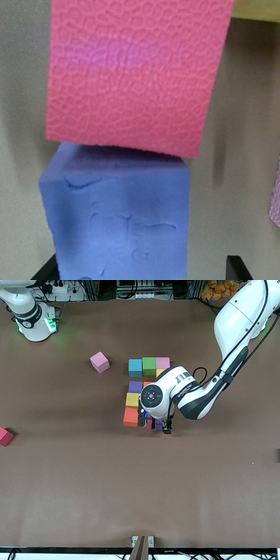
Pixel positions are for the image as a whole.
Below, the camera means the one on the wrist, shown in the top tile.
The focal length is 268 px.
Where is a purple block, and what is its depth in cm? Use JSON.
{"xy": [121, 214], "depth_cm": 10.8}
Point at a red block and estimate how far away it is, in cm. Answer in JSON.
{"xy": [136, 72], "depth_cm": 9.3}
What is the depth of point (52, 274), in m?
0.129
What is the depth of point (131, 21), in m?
0.087
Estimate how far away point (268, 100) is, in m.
0.166
